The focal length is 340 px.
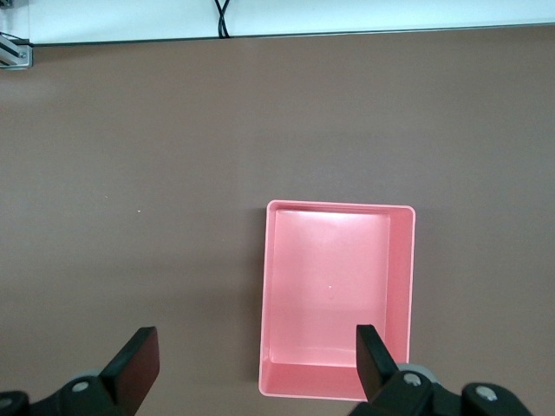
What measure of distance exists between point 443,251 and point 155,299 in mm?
557

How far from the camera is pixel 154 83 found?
2.135ft

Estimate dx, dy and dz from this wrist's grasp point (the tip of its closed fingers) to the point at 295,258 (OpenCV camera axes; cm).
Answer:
(4.1, 3.4, 47.5)

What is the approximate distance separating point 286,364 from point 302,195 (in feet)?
1.058

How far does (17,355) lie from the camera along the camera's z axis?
653 millimetres

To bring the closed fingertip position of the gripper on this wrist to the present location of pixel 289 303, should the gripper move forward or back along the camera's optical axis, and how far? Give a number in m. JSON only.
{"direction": "forward", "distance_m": 0.475}

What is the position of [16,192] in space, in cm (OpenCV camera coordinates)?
(-51.9, -3.3, 65.7)

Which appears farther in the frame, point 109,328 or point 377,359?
point 109,328

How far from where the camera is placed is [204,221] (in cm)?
64.5

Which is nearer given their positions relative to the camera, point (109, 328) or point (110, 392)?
point (110, 392)

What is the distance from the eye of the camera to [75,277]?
652 millimetres

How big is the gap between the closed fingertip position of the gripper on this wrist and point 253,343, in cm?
51.6

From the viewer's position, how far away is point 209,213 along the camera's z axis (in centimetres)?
64.5

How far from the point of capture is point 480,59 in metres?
0.631

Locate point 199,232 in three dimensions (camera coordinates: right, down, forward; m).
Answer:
(-0.153, 0.045, 0.645)

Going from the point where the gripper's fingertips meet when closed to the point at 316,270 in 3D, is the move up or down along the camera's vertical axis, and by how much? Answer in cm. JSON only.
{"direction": "down", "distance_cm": 5.7}

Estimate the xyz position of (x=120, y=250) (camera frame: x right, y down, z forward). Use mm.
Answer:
(-308, 81, 649)

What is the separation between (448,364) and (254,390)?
371 millimetres

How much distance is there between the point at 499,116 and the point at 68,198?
84.7 cm

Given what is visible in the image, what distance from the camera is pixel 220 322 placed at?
0.641m

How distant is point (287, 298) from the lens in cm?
63.9

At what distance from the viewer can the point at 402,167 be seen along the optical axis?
2.081 ft

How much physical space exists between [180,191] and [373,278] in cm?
40.4

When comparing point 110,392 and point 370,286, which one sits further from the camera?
point 370,286

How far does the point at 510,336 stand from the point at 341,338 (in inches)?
12.49
